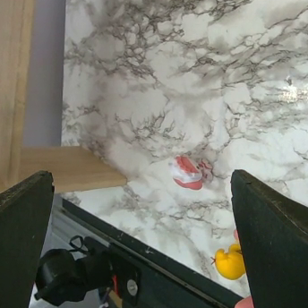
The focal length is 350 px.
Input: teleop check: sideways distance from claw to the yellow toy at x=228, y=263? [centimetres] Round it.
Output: right 9 centimetres
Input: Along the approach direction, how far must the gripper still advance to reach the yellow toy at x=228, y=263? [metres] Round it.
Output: roughly 0.06 metres
